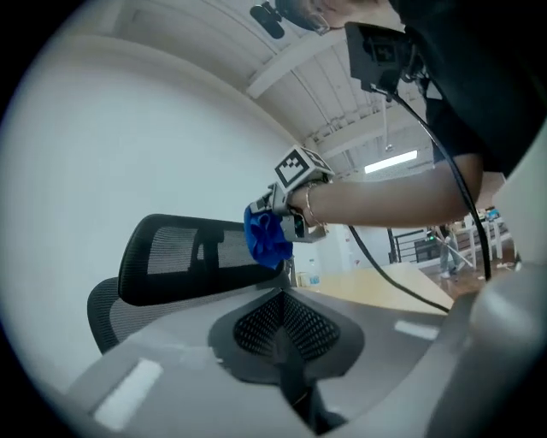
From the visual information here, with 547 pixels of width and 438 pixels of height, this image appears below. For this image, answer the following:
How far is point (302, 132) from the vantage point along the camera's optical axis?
209.3 centimetres

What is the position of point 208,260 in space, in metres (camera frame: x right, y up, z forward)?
(-0.152, -0.092, 0.262)

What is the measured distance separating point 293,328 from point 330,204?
5.91 inches

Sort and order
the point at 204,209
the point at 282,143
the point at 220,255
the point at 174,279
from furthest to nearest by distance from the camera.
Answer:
1. the point at 282,143
2. the point at 204,209
3. the point at 220,255
4. the point at 174,279

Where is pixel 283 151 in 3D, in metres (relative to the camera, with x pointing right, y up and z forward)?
(0.086, 0.929, 1.648)

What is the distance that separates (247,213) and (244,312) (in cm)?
26.3

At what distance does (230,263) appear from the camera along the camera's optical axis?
11.71 inches

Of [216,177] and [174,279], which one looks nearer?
[174,279]

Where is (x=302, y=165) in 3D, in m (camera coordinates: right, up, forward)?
(0.038, 0.082, 0.186)

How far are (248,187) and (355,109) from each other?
7.741ft

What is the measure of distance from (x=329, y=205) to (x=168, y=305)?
0.333 m

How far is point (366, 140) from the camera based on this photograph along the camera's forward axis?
6.332 feet

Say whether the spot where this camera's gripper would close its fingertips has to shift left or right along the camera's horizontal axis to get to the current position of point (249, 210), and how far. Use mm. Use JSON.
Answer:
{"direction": "left", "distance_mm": 77}

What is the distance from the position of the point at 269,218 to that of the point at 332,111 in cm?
248.5

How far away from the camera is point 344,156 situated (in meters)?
2.793

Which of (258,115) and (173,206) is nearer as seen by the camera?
(173,206)

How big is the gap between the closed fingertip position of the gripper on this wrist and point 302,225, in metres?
0.123

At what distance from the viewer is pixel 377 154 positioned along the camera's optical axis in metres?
2.696

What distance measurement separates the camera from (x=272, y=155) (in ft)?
4.645

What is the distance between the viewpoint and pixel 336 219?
174 mm

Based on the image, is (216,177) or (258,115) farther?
(258,115)

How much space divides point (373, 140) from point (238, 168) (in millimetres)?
3092

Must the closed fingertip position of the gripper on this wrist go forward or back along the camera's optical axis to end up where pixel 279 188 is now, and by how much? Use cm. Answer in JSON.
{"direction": "forward", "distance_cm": 10.8}

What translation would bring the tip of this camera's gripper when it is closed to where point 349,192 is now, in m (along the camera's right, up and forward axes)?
(0.087, 0.088, 0.045)

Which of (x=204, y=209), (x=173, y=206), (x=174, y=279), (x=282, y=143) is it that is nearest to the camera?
(x=174, y=279)

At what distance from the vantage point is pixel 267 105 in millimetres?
1504

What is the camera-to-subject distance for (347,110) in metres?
1.651
